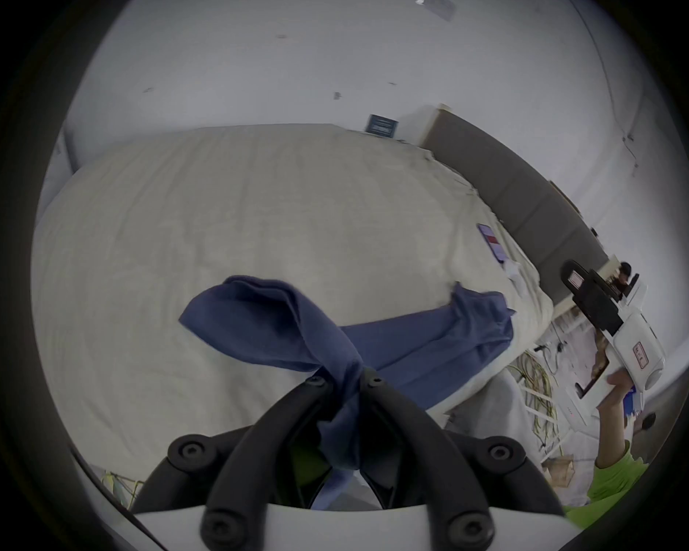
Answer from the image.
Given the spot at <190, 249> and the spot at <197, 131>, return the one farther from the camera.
the spot at <197, 131>
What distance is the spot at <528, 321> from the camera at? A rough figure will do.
around 446 mm
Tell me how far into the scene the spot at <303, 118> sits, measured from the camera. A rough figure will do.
around 858 mm
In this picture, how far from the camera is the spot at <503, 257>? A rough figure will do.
around 567 mm
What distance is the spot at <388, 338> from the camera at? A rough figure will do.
around 309 mm
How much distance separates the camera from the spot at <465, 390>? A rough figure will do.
around 321 mm
